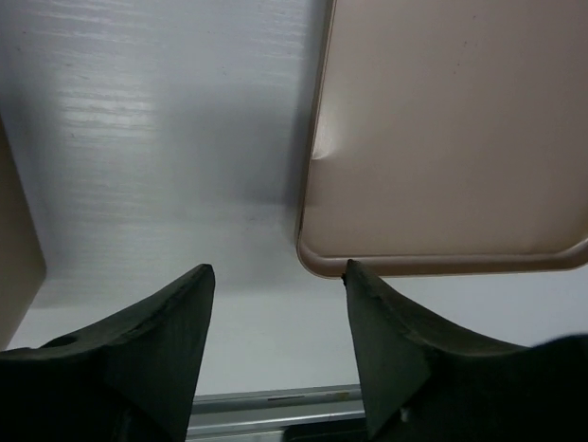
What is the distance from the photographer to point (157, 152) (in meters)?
0.15

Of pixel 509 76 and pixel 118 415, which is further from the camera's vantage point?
pixel 509 76

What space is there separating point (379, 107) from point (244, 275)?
10.6 cm

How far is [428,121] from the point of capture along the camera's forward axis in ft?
0.54

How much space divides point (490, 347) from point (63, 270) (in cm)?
18.0

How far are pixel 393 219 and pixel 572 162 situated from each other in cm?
9.9

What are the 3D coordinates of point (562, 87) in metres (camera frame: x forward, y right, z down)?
(0.168, 0.121, -0.060)

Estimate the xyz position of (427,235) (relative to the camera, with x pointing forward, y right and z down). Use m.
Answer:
(0.201, 0.072, 0.008)

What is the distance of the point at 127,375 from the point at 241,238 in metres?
0.12

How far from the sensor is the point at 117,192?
158mm

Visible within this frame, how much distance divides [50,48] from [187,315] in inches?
3.98

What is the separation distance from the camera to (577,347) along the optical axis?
3.3 cm

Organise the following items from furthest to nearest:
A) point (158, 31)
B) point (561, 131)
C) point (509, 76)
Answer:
point (561, 131) → point (509, 76) → point (158, 31)

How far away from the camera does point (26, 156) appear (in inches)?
5.61

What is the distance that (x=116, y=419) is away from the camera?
6.7 centimetres

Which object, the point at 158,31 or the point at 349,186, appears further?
the point at 349,186

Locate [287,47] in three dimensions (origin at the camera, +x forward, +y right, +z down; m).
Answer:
(0.139, -0.002, -0.064)

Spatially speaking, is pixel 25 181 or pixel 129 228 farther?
pixel 129 228

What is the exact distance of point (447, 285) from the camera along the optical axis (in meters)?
0.23

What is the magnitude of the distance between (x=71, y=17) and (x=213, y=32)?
0.05m

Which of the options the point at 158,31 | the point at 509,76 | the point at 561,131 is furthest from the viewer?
the point at 561,131

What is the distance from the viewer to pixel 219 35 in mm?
132

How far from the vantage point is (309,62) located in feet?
0.47
